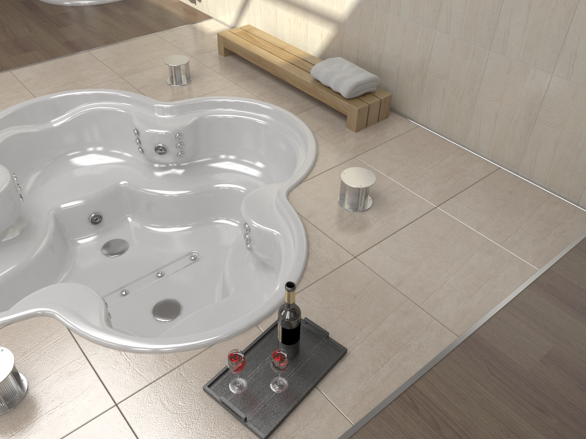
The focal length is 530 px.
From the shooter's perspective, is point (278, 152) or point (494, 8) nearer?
point (494, 8)

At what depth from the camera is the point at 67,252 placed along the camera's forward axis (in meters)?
2.92

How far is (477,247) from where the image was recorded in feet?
6.98

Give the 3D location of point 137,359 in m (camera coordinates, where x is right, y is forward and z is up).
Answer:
(-0.49, 1.69, -0.45)

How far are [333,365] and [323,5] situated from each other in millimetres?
2197

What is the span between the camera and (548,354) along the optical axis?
1741mm

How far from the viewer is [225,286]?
2.53 m

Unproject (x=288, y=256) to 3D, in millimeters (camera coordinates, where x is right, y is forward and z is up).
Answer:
(-19, 2132, -150)

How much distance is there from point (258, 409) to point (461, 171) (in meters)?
1.55

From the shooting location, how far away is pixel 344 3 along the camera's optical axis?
2.94 metres

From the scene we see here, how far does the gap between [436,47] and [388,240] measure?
1.07 metres

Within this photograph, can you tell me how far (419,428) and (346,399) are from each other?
0.73 ft

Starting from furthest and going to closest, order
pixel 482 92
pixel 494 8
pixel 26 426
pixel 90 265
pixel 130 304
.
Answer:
1. pixel 90 265
2. pixel 130 304
3. pixel 482 92
4. pixel 494 8
5. pixel 26 426

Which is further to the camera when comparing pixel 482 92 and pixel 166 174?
pixel 166 174

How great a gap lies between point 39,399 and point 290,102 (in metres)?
2.02

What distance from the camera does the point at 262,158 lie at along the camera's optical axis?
310 centimetres

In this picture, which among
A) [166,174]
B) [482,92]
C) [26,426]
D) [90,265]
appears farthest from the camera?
[166,174]

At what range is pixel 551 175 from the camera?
2.40m

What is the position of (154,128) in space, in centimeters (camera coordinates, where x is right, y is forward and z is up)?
(-75, 286, 49)

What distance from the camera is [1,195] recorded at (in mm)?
2435

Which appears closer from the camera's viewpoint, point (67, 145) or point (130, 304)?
point (130, 304)

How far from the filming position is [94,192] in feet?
9.80

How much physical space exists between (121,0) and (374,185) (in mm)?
3025
